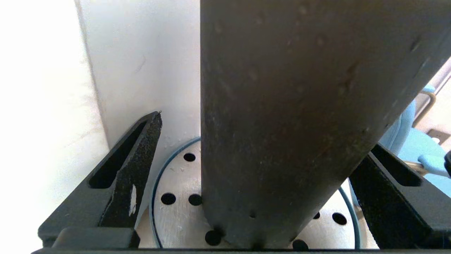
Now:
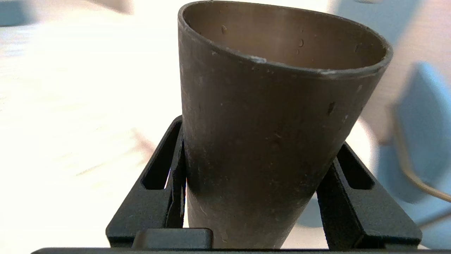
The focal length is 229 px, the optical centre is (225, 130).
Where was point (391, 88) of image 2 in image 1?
hidden
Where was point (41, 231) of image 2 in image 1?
out of view
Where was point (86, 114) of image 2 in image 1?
out of view
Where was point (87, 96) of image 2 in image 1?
out of view
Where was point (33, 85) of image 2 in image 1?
out of view
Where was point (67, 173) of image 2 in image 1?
out of view
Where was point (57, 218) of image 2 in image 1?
out of view
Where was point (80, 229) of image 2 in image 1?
out of view
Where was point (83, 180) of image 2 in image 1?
out of view
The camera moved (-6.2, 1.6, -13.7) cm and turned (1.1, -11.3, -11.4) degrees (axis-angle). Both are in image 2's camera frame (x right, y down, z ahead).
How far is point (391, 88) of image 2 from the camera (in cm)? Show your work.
Match in image 1: hidden, so can't triangulate
Estimated depth ≈ 101.7 cm
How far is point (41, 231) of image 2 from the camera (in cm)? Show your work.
Match in image 1: out of view, so can't triangulate
Estimated depth ≈ 21.1 cm
